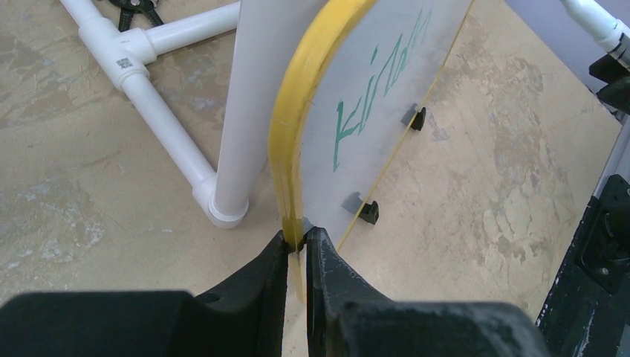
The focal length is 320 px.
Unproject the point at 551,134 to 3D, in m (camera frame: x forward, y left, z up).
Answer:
(0.516, -0.379, 0.076)

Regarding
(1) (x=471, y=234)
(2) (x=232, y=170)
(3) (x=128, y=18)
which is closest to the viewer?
(2) (x=232, y=170)

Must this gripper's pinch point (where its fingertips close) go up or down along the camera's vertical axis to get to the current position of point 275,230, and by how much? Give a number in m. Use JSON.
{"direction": "down", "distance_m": 0.025}

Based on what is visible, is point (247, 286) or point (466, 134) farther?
point (466, 134)

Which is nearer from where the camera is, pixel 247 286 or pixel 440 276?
pixel 247 286

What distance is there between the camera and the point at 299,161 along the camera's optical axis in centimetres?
8.2

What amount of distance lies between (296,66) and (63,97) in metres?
0.336

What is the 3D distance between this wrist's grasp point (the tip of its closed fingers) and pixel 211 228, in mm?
185

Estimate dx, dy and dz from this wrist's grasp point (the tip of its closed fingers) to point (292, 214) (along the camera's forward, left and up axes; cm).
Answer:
(-4.3, 0.1, 1.3)

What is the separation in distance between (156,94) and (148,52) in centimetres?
4.8

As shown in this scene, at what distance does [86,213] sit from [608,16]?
36.5 cm

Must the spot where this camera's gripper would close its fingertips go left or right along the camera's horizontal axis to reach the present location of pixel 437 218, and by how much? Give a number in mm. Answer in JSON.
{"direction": "right", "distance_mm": 154}

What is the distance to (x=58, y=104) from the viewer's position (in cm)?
29.4

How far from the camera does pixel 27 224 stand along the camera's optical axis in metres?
0.260

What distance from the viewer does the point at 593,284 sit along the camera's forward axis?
0.437m

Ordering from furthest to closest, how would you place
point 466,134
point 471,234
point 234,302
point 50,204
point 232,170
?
point 466,134
point 471,234
point 50,204
point 232,170
point 234,302

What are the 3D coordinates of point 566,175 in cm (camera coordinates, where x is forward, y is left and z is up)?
(49.8, -38.9, 1.0)

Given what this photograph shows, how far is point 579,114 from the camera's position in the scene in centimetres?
55.8

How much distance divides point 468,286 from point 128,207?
1.238 ft

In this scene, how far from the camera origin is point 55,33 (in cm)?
31.2

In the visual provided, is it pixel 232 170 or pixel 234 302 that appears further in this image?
pixel 232 170

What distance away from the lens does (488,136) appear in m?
0.468

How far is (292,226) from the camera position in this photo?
11.2cm

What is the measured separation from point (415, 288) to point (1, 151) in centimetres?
41.5

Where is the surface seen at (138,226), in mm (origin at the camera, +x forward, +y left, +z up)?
(285, 164, -41)

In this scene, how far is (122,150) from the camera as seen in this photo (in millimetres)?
300

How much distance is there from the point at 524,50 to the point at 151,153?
0.622 m
